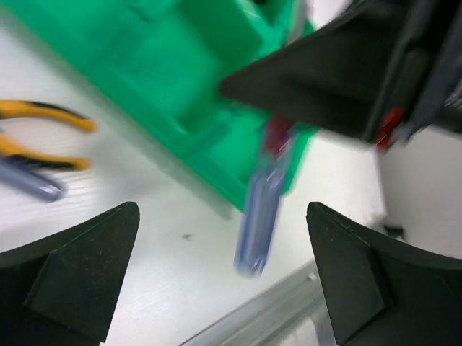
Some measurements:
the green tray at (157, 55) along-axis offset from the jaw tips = 23.6 centimetres
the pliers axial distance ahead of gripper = 7.9 centimetres
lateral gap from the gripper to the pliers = left by 17.4 centimetres
